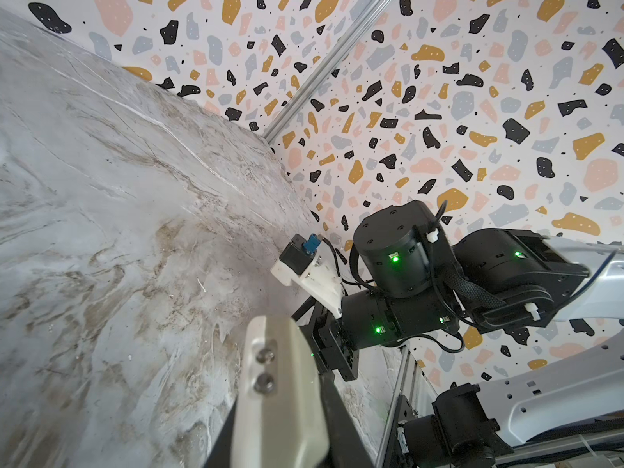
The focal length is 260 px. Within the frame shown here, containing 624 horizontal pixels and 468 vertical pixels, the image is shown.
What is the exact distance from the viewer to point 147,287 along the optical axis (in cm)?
24.7

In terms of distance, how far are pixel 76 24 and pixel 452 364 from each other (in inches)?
39.82

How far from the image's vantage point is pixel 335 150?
811 millimetres

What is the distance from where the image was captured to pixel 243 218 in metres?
0.46

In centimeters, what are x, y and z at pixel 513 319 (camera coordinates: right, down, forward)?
(16.4, 6.6, 23.3)

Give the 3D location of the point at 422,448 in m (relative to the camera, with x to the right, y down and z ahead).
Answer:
(0.168, 0.309, 0.412)

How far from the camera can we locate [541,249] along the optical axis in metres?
0.26

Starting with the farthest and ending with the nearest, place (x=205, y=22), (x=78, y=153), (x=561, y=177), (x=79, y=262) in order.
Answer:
(x=561, y=177)
(x=205, y=22)
(x=78, y=153)
(x=79, y=262)

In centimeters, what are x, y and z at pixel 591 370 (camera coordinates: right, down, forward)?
(32.7, 15.1, 34.1)

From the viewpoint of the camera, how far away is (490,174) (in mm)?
683

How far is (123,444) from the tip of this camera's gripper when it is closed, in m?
0.17

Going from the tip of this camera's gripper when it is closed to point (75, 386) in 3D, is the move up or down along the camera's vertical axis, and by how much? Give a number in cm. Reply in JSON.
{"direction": "down", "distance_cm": 4.5}

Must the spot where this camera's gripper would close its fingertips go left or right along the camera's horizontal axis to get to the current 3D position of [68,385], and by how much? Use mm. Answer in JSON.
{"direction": "left", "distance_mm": 159}

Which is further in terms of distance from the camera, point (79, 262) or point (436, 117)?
point (436, 117)

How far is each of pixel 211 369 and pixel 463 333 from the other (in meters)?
0.67

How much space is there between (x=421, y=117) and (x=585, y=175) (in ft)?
1.15

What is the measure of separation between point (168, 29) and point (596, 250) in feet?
2.19

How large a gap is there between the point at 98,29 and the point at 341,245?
68.8 centimetres

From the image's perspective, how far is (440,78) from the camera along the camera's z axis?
710 millimetres

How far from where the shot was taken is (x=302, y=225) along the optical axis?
0.66 m

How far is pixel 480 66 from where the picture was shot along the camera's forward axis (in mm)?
682

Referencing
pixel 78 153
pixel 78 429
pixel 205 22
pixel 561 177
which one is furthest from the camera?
pixel 561 177

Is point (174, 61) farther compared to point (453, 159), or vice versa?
point (453, 159)

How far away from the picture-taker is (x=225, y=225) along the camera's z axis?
40.9cm

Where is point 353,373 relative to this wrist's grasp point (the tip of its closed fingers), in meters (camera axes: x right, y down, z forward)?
(0.053, 0.083, 0.187)

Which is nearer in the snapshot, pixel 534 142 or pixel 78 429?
pixel 78 429

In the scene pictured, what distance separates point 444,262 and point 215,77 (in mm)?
616
